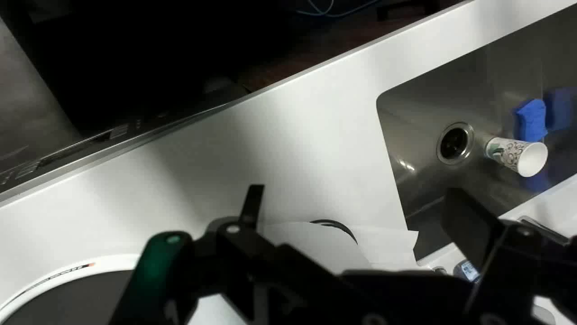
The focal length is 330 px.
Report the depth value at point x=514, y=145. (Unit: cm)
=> 83.8
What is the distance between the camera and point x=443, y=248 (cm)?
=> 75.6
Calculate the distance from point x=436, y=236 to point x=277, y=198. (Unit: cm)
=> 40.0
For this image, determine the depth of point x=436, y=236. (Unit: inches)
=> 29.1
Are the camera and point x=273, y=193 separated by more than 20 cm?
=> Yes
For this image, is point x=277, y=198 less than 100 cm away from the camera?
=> Yes
